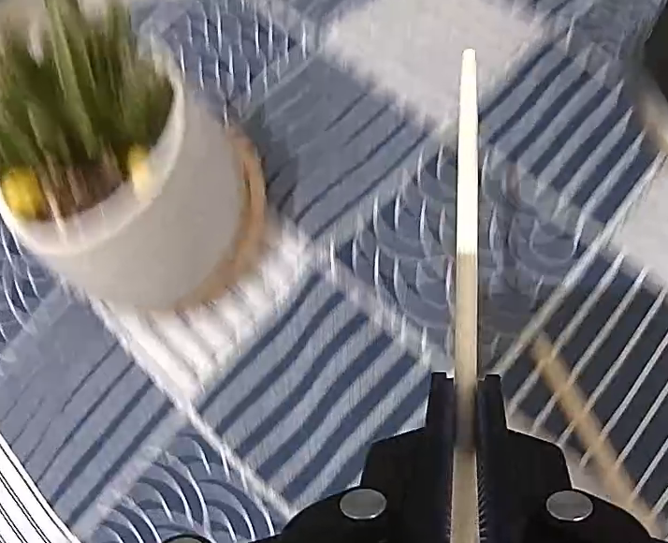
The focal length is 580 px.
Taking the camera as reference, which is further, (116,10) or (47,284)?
(47,284)

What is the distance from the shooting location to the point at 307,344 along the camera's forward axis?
20.2 cm

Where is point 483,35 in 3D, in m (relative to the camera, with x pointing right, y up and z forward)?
(0.064, 0.106, 0.236)

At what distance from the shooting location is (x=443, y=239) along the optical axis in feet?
0.680

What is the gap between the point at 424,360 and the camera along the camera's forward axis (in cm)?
19.3

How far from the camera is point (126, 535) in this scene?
0.188 m

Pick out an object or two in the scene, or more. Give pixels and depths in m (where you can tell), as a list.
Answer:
- blue patterned tablecloth (22, 389): 0.214 m
- pale wooden chopstick (466, 222)
- white pot (123, 194): 0.149 m

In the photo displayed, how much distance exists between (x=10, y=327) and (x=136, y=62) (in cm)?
14.2

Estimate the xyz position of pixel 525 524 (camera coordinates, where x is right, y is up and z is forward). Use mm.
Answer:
(26, -37, 74)

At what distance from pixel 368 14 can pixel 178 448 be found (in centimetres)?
20.0

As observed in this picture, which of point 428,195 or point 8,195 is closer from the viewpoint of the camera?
point 8,195

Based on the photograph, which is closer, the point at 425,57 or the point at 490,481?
the point at 490,481

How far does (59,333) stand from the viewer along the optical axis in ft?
0.719

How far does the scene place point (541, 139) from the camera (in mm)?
215

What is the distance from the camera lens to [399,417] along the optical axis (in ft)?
0.618

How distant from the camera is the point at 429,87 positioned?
23.0 centimetres

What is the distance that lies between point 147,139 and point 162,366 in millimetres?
90

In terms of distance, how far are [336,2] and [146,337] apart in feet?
0.561
